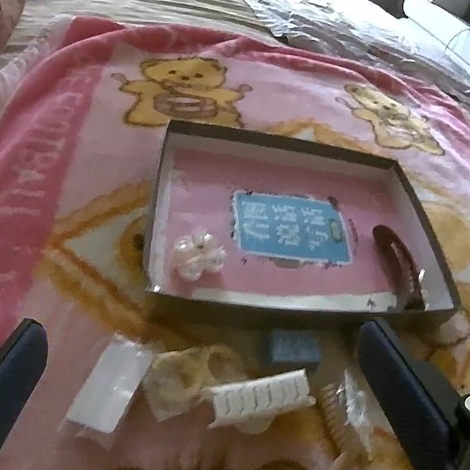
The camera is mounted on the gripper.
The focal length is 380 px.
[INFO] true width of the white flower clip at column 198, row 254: 4.5cm.
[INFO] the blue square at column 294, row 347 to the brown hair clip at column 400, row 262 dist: 16.3cm.
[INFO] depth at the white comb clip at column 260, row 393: 23.0cm.
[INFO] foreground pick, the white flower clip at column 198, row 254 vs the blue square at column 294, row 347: The blue square.
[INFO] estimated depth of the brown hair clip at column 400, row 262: 34.9cm.
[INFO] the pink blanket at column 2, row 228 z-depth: 33.1cm.
